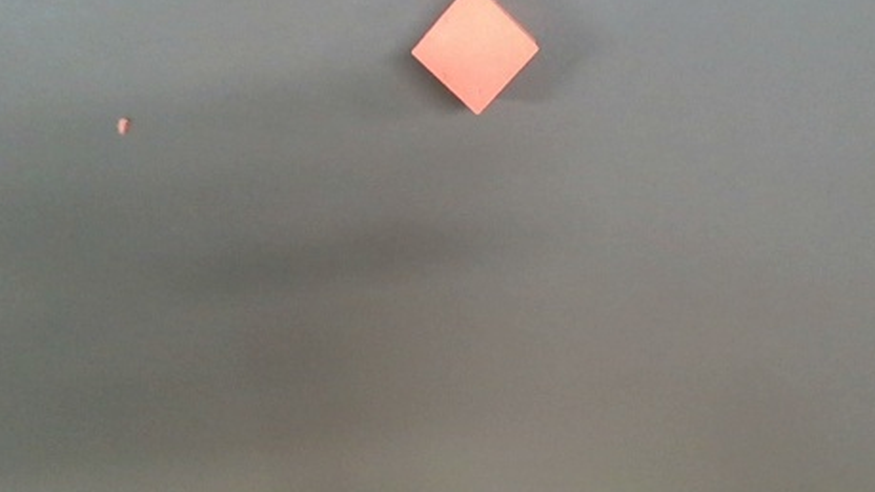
Width-wise, the small matte orange foam cube at (475, 46) comes in at 59 mm.
The small matte orange foam cube at (475, 46) sits 475 mm from the camera.
